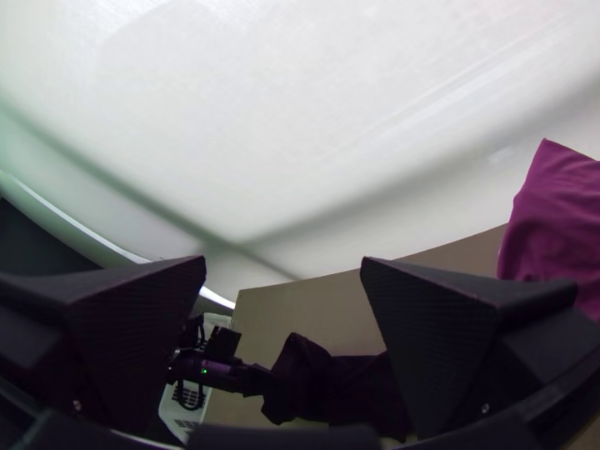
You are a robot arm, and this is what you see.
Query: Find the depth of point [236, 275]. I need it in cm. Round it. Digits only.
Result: 109
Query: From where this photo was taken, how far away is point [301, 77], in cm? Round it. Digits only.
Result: 37
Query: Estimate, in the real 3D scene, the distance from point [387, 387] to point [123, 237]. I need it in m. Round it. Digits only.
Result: 1.03
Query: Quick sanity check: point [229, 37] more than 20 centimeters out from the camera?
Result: Yep.
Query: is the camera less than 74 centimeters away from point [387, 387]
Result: Yep.
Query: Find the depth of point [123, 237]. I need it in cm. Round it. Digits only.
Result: 98
